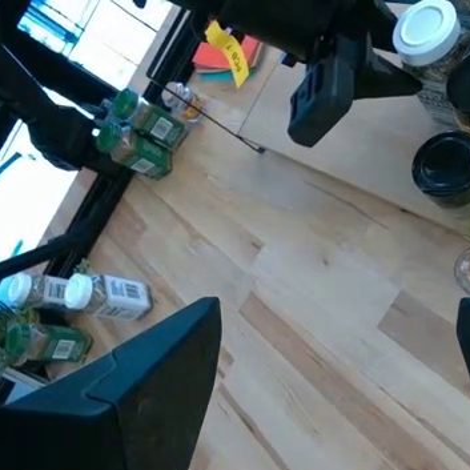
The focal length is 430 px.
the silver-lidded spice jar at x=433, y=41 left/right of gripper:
right
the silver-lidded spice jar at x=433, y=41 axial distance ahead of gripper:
22 cm
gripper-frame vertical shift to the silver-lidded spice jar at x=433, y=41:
up by 8 cm
